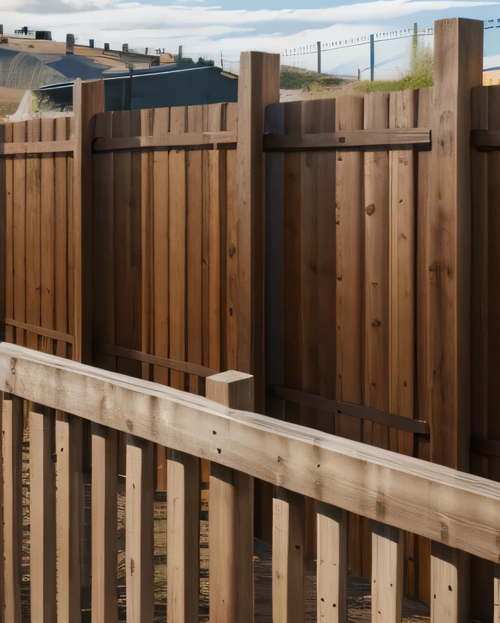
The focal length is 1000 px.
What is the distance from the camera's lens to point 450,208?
157 inches

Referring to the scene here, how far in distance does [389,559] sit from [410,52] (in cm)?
1782

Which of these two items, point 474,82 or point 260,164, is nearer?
point 474,82

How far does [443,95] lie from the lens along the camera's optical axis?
3.98 meters

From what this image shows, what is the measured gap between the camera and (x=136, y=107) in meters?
19.2

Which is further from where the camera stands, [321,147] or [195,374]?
[195,374]

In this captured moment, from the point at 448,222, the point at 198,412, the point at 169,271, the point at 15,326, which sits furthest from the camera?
the point at 15,326

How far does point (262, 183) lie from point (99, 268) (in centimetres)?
184

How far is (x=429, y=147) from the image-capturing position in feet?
13.5

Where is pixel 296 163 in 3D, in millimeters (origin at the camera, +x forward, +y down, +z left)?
(4849, -722, -229)

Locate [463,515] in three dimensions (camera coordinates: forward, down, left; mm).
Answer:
(1854, 379, -398)

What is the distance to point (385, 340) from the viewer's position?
446 cm

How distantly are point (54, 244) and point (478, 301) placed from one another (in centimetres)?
366

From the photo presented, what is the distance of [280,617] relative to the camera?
7.51ft

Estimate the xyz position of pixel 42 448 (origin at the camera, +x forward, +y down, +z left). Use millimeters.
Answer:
(3150, 421, 641)

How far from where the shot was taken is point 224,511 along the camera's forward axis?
96.6 inches

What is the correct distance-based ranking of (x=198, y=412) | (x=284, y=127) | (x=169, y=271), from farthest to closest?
(x=169, y=271)
(x=284, y=127)
(x=198, y=412)

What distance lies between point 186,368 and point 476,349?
2085 mm

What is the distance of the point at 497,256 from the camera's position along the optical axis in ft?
13.0

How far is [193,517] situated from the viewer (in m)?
2.60

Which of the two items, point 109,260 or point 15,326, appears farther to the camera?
point 15,326

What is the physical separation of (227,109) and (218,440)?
308cm

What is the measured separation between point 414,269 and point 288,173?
0.97m
